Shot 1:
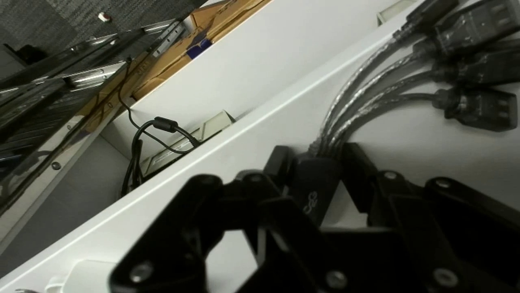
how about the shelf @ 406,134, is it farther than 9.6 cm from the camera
Yes
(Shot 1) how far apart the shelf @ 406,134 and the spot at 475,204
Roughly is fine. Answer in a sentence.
The straight-line distance between the shelf @ 406,134 and the spot at 475,204 is 7 cm.
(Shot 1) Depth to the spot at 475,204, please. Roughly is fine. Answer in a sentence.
Along the camera's viewing axis, the spot at 475,204 is 10 cm out.
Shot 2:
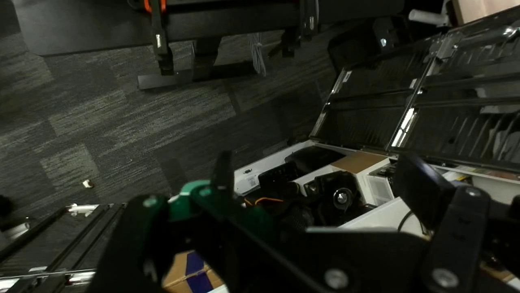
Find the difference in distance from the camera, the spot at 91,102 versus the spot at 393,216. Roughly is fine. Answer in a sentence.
The extra depth of the spot at 91,102 over the spot at 393,216 is 84 cm.
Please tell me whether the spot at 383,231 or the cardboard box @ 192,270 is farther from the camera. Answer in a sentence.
Checking the spot at 383,231 against the cardboard box @ 192,270, the farther from the camera turns out to be the cardboard box @ 192,270.
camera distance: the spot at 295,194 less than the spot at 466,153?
No
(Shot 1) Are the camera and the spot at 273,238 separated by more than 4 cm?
Yes
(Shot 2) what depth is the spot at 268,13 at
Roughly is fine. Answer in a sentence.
The spot at 268,13 has a depth from the camera of 62 cm.
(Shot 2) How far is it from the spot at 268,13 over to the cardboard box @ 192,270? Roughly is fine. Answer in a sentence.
The estimated distance from the cardboard box @ 192,270 to the spot at 268,13 is 64 cm.
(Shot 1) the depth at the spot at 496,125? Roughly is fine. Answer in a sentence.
The estimated depth of the spot at 496,125 from the camera is 14 cm.
